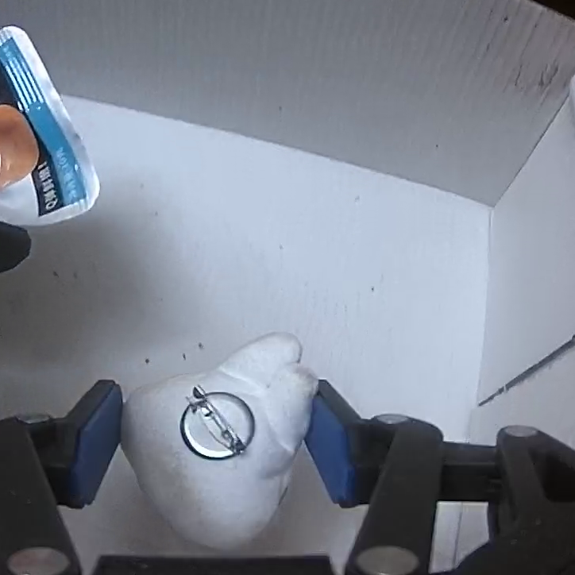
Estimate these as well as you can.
The real-world width of the white plush badge located at 212,441 is close to 0.044 m.
